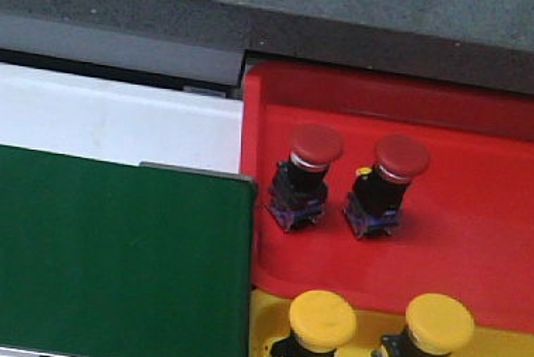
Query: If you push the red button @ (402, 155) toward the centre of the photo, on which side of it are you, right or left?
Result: right
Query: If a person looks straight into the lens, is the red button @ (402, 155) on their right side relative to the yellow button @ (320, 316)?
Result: no
